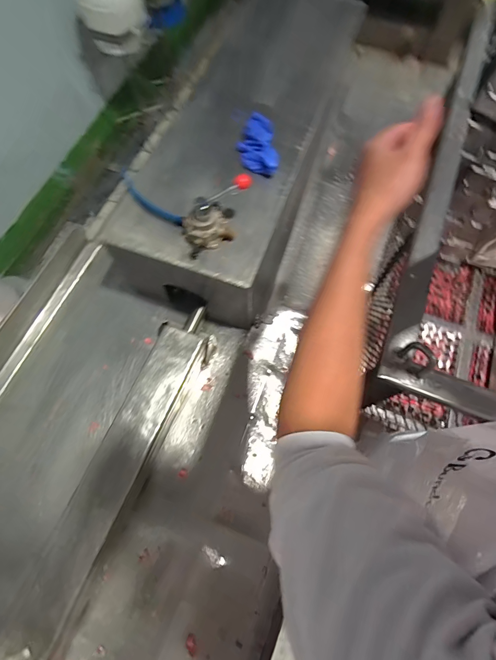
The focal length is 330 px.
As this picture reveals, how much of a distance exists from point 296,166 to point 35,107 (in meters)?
1.989

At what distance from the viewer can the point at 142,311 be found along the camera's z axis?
0.792 meters

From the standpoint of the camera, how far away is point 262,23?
1087 millimetres

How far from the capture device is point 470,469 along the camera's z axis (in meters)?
0.263

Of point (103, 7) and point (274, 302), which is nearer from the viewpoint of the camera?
point (274, 302)

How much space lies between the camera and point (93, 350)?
0.761 metres

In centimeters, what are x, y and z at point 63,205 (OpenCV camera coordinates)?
(-103.3, -69.9, 188.0)

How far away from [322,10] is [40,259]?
1713 millimetres

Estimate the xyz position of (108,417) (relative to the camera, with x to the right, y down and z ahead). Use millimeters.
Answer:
(-300, 188, 720)

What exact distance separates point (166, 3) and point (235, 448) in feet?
7.033

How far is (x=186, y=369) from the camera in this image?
25.99 inches

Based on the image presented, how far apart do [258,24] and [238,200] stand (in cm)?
87.6

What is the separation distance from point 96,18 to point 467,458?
211.9cm

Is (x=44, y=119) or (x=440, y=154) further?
(x=44, y=119)

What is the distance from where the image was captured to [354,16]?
0.959 meters

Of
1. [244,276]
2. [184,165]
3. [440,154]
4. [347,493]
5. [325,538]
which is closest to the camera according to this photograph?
[325,538]

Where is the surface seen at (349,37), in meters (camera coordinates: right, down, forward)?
(0.308, -0.895, 1.022)

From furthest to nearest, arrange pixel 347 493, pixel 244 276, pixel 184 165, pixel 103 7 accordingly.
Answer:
pixel 103 7, pixel 184 165, pixel 244 276, pixel 347 493

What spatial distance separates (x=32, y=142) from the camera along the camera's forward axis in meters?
1.906

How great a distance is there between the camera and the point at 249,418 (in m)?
0.721

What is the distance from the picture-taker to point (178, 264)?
607 millimetres

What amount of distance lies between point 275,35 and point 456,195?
83.2 centimetres

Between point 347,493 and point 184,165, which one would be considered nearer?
point 347,493
